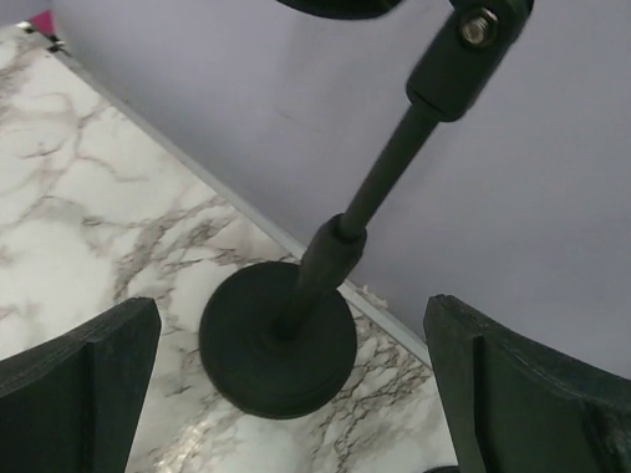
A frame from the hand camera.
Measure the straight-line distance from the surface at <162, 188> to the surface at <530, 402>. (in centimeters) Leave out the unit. 34.0
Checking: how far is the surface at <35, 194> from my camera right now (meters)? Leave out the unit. 0.346
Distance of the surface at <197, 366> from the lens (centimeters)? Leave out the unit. 31.8
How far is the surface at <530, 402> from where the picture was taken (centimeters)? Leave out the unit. 8.1
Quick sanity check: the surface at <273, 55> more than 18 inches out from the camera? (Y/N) N
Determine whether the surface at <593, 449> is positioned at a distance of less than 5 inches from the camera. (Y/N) Y
